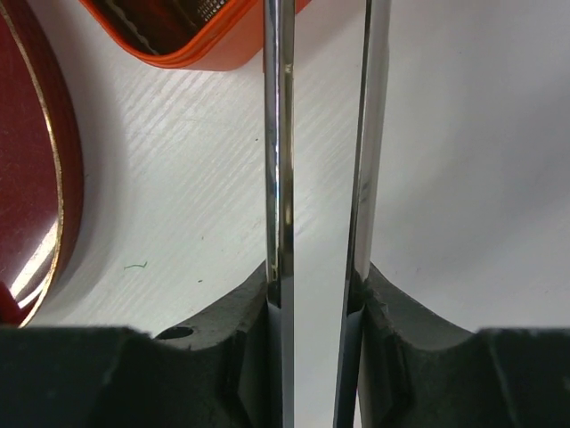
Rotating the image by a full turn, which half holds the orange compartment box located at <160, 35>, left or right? Left.
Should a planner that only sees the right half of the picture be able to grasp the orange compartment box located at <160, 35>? No.
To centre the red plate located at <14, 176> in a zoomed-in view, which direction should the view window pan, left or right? Left.
